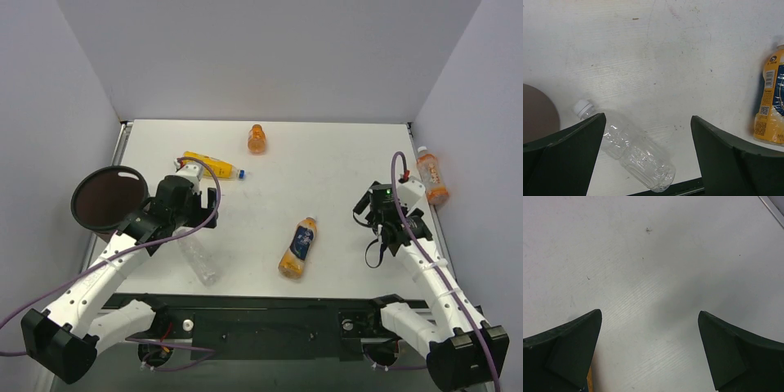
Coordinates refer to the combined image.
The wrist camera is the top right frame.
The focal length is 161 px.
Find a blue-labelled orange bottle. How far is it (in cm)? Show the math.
Pixel: (771, 106)
Edge pixels: (768, 58), (768, 141)
Span in the image = 141 - 58 = 83 px
Real span ≈ 16.5 cm
Distance from the camera = focal length × real span / span in the image = 161 × 16.5 / 83 = 32.0 cm
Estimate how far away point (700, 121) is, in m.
0.12
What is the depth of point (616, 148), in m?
0.31
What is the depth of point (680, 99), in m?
0.33
